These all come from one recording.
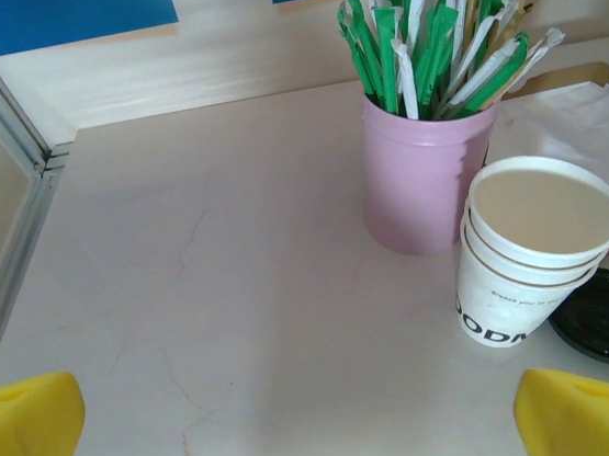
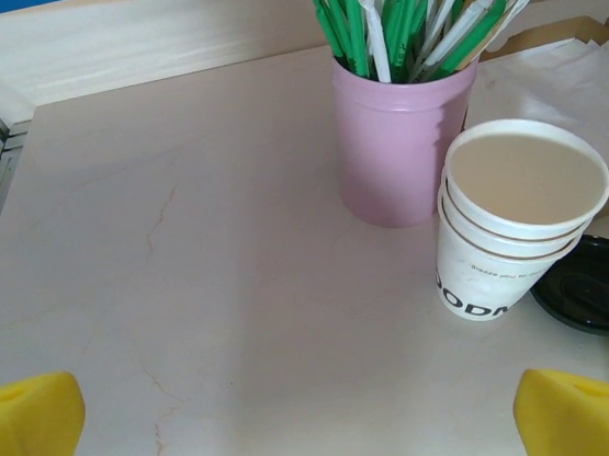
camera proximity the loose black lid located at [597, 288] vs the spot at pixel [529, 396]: the spot at pixel [529, 396]
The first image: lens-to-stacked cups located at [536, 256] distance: 25.1 cm
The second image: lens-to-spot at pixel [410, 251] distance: 39.5 cm
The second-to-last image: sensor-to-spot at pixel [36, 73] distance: 57.3 cm
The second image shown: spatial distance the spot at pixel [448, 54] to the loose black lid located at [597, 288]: 22.1 cm
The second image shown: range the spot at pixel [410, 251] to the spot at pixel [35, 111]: 54.7 cm
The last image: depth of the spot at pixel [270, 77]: 57.9 cm
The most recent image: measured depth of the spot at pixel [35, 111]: 59.4 cm
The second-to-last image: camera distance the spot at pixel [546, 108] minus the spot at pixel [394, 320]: 11.8 cm
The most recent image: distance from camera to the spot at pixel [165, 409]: 33.2 cm
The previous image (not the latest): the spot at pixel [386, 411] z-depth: 33.7 cm
